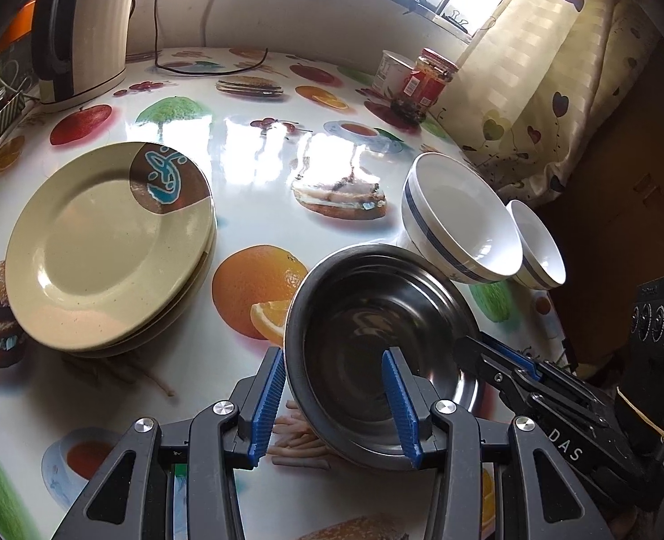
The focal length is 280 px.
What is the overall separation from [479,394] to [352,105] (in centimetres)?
39.9

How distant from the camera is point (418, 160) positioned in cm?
17.9

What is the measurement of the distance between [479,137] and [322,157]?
17.98 inches

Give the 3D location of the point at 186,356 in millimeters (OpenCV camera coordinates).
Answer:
(-79, 46, 129)

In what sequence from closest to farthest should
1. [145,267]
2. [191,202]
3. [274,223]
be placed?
[145,267] → [191,202] → [274,223]

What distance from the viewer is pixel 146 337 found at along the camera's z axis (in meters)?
0.112

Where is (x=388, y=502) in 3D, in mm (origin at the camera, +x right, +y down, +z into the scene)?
(35, 140, 121)

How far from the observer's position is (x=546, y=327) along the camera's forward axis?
270 mm

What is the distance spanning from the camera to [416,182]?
6.42 inches

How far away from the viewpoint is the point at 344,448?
9.9 centimetres

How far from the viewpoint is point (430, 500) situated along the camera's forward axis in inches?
4.99

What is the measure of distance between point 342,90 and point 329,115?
0.417 feet

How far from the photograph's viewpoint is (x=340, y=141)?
28.8cm

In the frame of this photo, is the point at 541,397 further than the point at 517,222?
No

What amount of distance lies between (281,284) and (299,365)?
0.072m

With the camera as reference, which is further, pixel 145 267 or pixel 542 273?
pixel 542 273

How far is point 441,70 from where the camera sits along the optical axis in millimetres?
318

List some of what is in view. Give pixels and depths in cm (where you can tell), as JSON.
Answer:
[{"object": "electric kettle", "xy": [82, 41]}, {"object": "white cup", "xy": [392, 73], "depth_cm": 39.3}, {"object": "steel bowl", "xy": [378, 324], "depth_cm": 17.0}]
